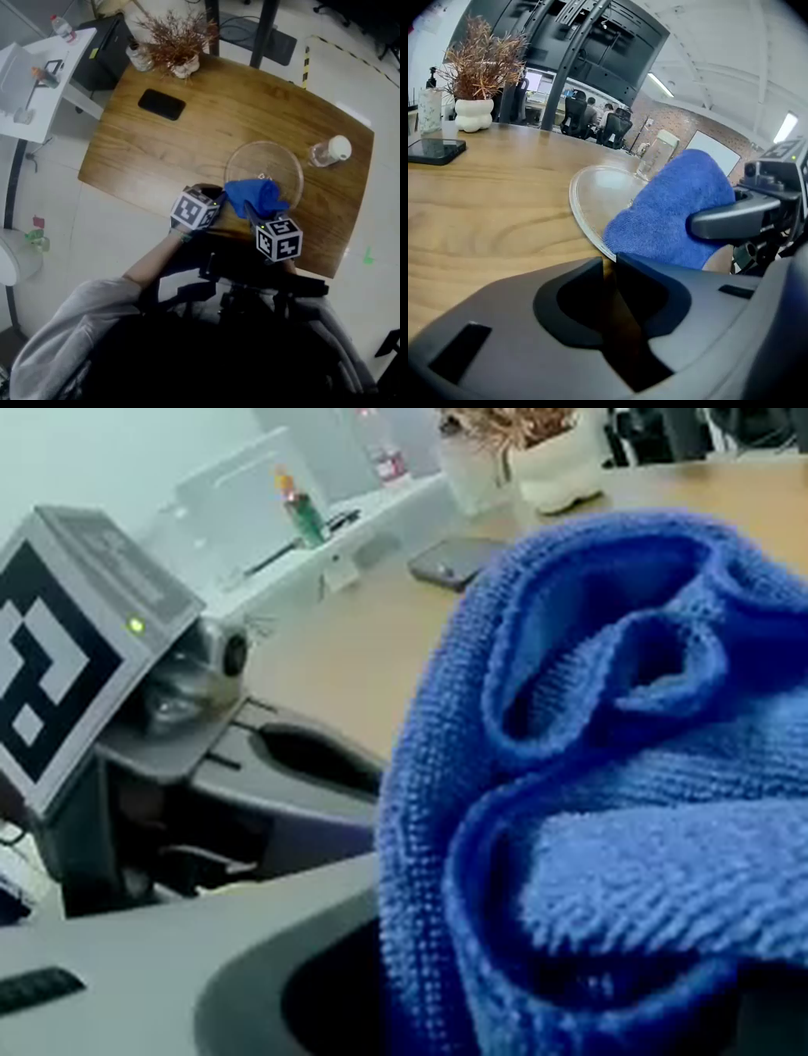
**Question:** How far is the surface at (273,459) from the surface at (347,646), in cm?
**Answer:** approximately 74.3 centimetres

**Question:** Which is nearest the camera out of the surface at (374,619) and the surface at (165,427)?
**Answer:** the surface at (374,619)

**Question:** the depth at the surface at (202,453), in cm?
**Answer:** approximately 159.2 centimetres

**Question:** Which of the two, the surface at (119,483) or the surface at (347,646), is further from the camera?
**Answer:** the surface at (119,483)

